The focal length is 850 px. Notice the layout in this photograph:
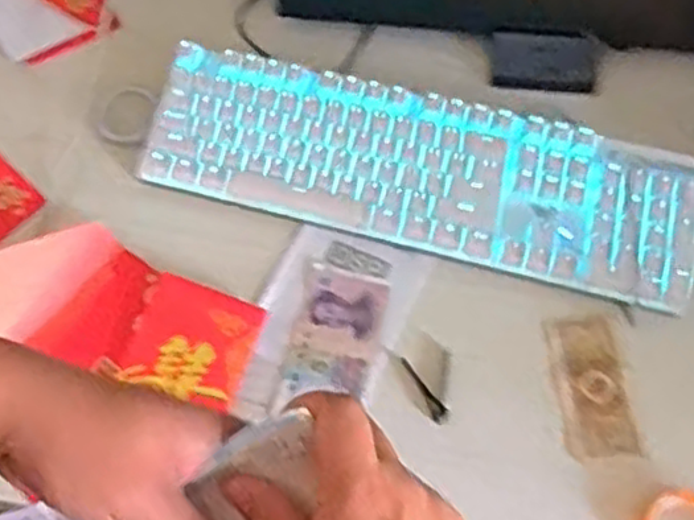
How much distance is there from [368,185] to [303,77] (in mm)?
107

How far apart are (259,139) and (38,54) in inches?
9.05

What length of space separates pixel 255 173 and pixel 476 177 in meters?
0.171

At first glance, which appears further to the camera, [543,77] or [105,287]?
[543,77]

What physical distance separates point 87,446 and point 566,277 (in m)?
0.409

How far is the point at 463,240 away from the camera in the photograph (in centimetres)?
64.1

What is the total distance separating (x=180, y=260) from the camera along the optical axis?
658mm

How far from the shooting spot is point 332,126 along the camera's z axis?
0.668 m

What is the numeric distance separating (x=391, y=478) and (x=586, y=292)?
1.130ft

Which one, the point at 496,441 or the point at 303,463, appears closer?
the point at 303,463

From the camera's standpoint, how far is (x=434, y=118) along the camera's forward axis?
26.22 inches

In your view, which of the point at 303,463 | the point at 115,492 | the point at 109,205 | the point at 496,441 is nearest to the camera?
the point at 115,492

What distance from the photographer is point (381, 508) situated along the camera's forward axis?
31.6 cm

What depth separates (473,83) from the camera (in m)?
0.746

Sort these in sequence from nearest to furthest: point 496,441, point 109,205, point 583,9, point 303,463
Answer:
1. point 303,463
2. point 496,441
3. point 109,205
4. point 583,9

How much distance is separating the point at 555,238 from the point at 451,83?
189mm

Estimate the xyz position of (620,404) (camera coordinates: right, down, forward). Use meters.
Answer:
(0.193, 0.102, 0.609)

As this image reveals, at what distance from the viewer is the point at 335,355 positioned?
0.623 meters

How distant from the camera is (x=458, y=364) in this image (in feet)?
2.039

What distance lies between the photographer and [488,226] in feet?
2.102

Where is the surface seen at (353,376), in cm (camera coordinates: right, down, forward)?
(0.5, 8.5, 61.9)

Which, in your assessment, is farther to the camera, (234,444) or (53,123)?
(53,123)

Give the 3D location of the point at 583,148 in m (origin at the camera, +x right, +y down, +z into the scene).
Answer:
(0.180, -0.085, 0.655)
